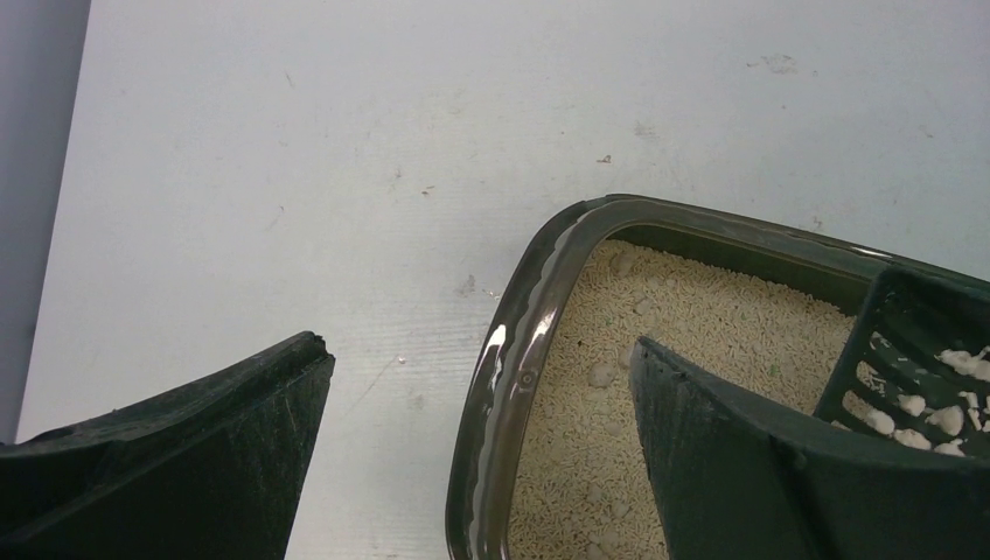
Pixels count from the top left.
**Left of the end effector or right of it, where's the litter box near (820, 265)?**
right

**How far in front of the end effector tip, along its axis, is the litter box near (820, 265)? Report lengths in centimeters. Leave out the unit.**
9.5

